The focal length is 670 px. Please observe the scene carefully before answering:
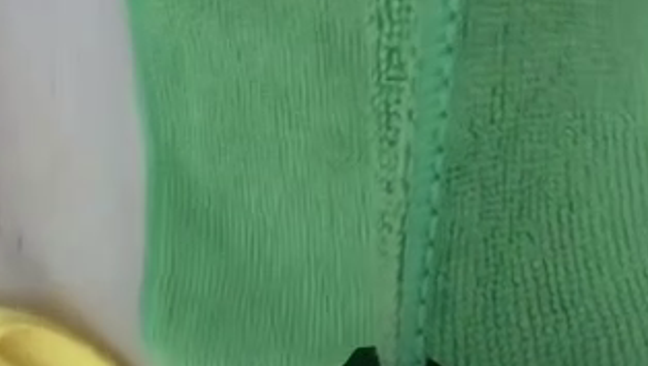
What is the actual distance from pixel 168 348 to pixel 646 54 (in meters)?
0.148

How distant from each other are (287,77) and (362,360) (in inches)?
3.86

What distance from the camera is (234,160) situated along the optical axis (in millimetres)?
184

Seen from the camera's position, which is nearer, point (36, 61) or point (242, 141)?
point (242, 141)

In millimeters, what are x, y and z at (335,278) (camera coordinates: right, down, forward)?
(3, 25, 174)

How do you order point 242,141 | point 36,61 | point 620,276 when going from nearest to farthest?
point 620,276 → point 242,141 → point 36,61

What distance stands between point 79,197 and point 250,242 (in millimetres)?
69

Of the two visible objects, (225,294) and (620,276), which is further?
(225,294)

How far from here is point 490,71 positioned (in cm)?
14.9

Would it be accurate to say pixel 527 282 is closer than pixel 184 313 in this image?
Yes

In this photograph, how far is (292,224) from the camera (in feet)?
0.586

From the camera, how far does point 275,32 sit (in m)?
0.178

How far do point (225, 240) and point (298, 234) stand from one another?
2.2 centimetres

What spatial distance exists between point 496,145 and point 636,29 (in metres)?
0.037

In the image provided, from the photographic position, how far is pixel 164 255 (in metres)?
0.195

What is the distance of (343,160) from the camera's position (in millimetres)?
172

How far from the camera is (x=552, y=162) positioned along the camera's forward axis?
0.485 feet

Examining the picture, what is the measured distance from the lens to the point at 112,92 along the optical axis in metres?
0.208

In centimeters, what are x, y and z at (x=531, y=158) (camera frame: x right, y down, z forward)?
(4.5, -0.5, 14.8)

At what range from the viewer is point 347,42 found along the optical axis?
16.9 centimetres

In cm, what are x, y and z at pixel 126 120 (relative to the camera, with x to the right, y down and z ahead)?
(-6.0, -1.9, 20.7)

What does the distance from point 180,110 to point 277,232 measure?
0.044m

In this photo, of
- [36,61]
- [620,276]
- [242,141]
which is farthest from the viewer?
[36,61]
